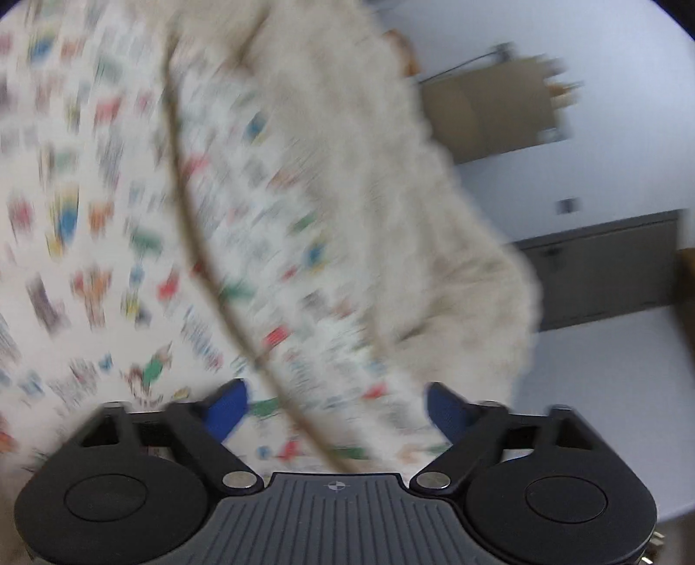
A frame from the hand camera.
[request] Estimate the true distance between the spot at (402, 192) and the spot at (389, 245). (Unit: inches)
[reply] about 4.7 in
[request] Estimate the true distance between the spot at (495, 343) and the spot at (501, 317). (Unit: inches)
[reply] about 3.2 in
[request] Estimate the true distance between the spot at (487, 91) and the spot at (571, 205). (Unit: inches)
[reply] about 39.7 in
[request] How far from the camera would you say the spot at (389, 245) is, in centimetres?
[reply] about 35.5 cm
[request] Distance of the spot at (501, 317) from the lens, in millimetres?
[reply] about 492 mm
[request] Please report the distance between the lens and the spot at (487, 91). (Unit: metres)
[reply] about 0.990 m
